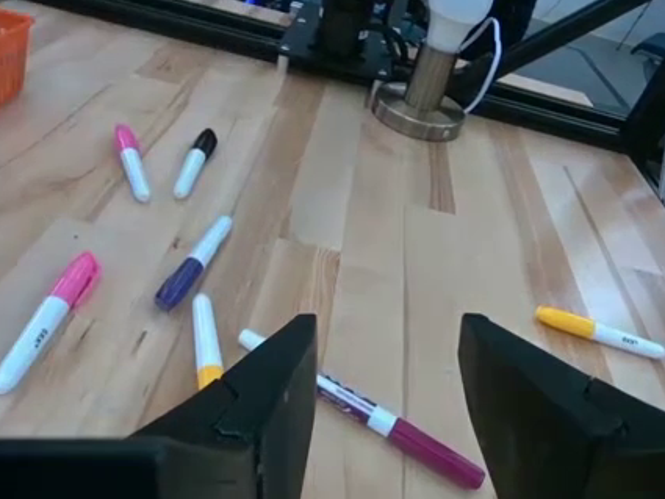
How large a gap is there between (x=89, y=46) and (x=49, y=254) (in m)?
0.306

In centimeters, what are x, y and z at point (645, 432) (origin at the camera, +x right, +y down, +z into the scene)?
(3.7, 2.2, 5.9)

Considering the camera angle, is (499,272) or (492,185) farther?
(492,185)

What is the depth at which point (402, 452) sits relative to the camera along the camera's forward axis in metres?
0.239

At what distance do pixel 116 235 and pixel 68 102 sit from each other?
0.171 meters

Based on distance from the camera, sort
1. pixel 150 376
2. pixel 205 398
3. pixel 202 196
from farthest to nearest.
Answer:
pixel 202 196, pixel 150 376, pixel 205 398

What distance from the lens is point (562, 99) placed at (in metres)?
0.617

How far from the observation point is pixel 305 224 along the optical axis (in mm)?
358

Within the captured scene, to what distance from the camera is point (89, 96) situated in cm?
42.9

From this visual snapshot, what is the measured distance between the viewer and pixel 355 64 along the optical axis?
55.2cm

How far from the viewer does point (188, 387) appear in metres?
0.243

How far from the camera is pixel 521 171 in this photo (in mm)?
493

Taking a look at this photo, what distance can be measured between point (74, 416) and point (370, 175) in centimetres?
28.4

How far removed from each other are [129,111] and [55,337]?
9.33 inches

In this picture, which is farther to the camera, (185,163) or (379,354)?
(185,163)

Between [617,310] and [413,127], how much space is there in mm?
246

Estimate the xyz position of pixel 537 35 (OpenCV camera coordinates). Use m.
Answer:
(0.214, -0.223, 0.520)

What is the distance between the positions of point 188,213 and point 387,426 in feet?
0.631

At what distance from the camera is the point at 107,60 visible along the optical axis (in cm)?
48.6

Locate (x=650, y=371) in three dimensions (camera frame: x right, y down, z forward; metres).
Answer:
(0.203, 0.078, 0.315)

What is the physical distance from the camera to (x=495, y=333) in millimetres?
93

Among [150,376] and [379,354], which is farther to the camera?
[379,354]

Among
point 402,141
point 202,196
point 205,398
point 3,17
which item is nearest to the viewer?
point 205,398
